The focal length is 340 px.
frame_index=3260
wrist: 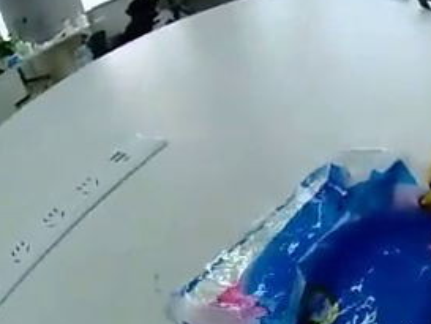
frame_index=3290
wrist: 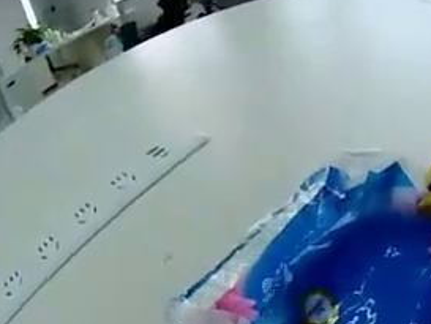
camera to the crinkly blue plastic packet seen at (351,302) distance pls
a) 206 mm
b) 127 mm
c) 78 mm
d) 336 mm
b
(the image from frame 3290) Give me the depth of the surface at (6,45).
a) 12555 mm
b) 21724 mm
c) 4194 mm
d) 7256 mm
c
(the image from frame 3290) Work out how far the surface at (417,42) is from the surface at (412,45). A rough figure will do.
24 mm
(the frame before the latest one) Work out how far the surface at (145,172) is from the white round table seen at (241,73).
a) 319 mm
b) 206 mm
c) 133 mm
b
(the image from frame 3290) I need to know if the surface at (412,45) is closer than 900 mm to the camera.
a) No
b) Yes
b
